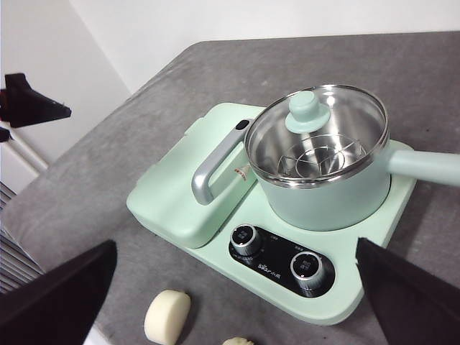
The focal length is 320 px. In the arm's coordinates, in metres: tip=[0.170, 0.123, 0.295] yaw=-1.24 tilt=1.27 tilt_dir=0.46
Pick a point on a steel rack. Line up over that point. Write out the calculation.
Steel rack: pixel (316, 160)
Going straight down, the gripper lands: below the picture
Error right in the picture ≈ 0.037 m
Error up in the picture ≈ 0.218 m
Picture right, in the arm's axes = (cos(yaw), sin(yaw)) = (cos(-1.24), sin(-1.24)) = (0.325, -0.946)
Picture up, in the arm's axes = (-sin(yaw), cos(yaw)) = (0.946, 0.325)
Move = error right · picture right + error up · picture up = 0.037 · (0.325, -0.946) + 0.218 · (0.946, 0.325) = (0.218, 0.036) m
Target = tip + move = (0.170, 0.123) + (0.218, 0.036) = (0.388, 0.159) m
Length of the move = √(0.218² + 0.036²) = 0.221 m
Lined up before the move (within 0.02 m)? 0.221 ≥ 0.02, so no
